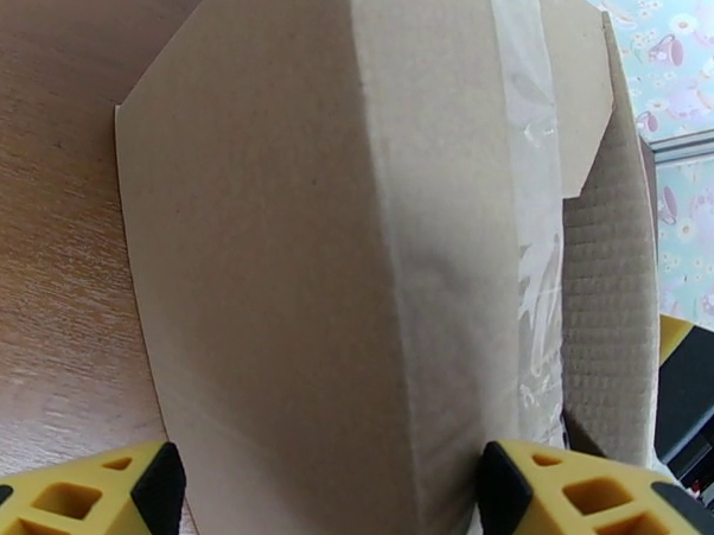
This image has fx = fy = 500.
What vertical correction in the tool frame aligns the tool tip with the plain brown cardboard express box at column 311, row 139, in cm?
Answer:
up by 5.5
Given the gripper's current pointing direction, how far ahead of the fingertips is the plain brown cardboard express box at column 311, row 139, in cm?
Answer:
2.9
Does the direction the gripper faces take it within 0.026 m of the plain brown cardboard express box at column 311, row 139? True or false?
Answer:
false
